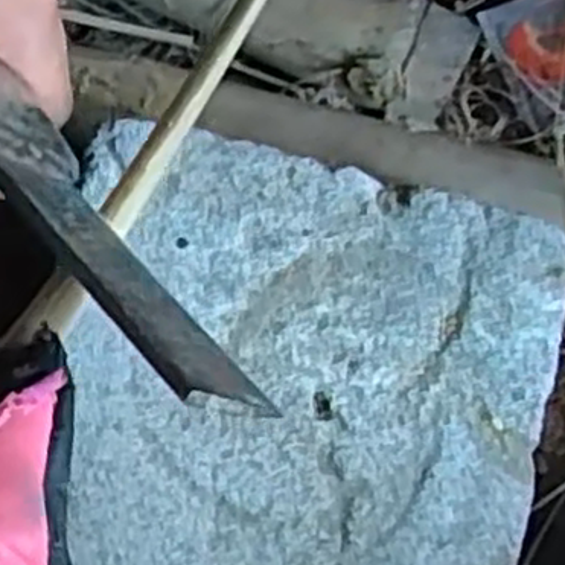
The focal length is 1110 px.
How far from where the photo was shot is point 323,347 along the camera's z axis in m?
0.414

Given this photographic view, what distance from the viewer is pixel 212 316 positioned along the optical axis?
40.7 centimetres

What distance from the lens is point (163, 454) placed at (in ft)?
1.306

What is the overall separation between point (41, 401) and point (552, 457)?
32.7cm

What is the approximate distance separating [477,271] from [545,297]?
0.092ft

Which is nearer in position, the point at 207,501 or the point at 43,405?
the point at 43,405

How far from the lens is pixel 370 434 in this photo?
413mm

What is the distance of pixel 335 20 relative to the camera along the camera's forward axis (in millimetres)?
492

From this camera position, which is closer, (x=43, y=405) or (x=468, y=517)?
(x=43, y=405)

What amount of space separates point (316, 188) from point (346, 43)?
10.2 centimetres

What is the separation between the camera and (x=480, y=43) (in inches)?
20.56

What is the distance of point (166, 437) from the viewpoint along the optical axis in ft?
1.308

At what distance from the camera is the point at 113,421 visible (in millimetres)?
395

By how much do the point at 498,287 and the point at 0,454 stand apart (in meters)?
0.253

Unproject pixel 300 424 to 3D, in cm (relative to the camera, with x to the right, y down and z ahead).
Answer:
(0.6, 5.2, 40.9)

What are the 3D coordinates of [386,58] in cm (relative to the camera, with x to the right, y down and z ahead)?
(4.5, -9.8, 48.9)

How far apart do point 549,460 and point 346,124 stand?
175mm

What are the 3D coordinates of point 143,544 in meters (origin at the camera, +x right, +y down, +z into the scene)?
(-0.050, 0.094, 0.393)

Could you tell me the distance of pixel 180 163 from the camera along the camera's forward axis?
0.411m

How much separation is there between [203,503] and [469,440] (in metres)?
0.102
